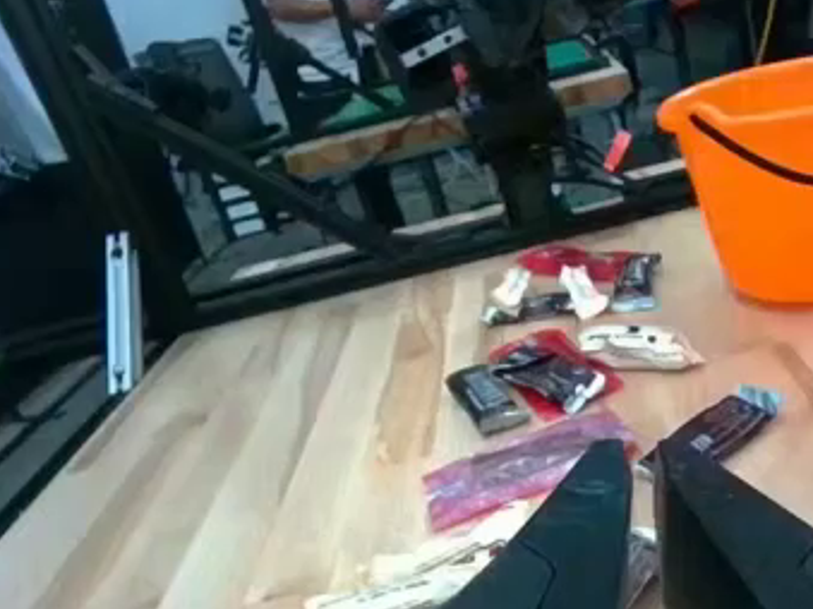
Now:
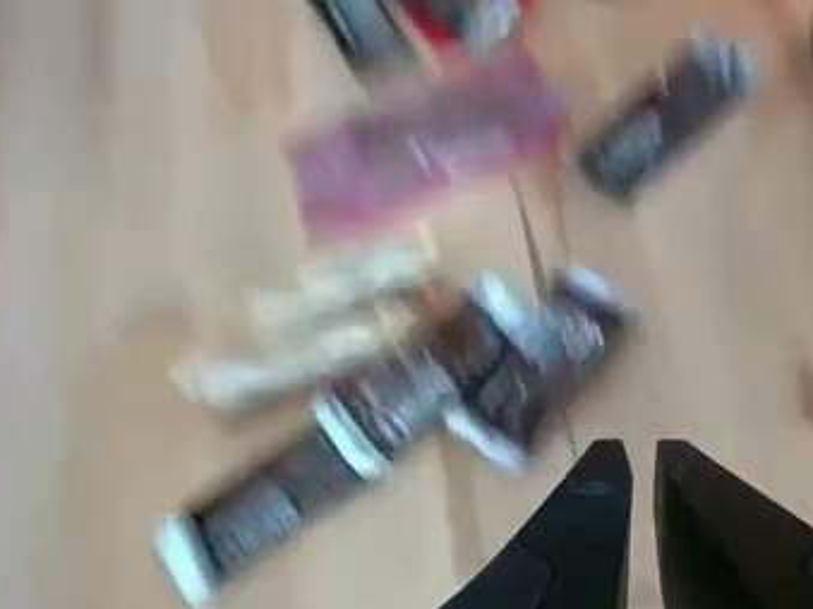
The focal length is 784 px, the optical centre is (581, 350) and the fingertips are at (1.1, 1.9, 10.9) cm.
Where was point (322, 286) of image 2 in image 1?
[433, 549]
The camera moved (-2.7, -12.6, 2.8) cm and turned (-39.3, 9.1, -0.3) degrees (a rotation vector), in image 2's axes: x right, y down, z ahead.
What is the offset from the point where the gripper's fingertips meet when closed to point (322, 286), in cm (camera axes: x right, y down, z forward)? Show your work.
Same point in image 1: (433, 549)
Lens distortion: small
Without the rotation = (433, 549) rotated by (39.3, -9.1, 0.3) degrees = (278, -23)
Disparity in y = -23 − 286 = -309 px
Pixels from centre = -23 − 350 = -373 px
Depth = (focal length × move down − pixels from centre × move ahead) ÷ disparity = (784 × (-12.6) − (-373) × 2.8) ÷ (-309) = (-9878.4 − (-1044.4)) ÷ (-309) = -8834 ÷ (-309) = 28.6 cm
Right of the camera = (x − centre x) × depth ÷ focal length = (322 − 581) × 28.6 ÷ 784 = -9.4 cm
Down from the camera = (y − centre y) × depth ÷ focal length = (286 − 350) × 28.6 ÷ 784 = -2.3 cm
From the fingertips = (right, down, depth) − fingertips = (-9.4, -2.3, 28.6) − (1.1, 1.9, 10.9) = (-10.5, -4.2, 17.7) cm
Is that point where the fingertips would close? no
